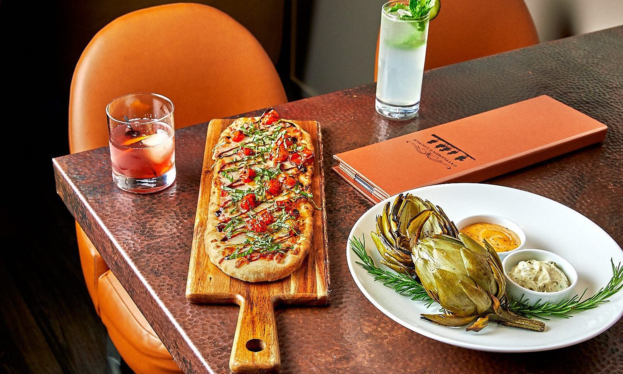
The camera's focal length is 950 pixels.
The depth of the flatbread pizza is 1062 mm.
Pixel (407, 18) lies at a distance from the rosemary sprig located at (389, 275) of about 395 mm.
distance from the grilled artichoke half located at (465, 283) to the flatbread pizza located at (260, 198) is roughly 287 mm
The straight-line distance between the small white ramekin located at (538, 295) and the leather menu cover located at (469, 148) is 315 mm.
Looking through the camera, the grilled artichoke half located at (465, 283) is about 869 mm away.
